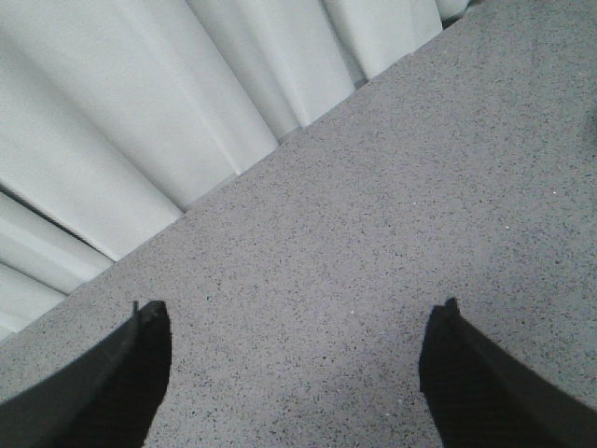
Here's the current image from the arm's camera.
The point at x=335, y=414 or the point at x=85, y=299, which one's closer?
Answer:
the point at x=335, y=414
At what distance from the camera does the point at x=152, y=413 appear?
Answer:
0.101 m
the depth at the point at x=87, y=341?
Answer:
0.546 m
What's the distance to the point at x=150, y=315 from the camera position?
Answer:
0.101 m
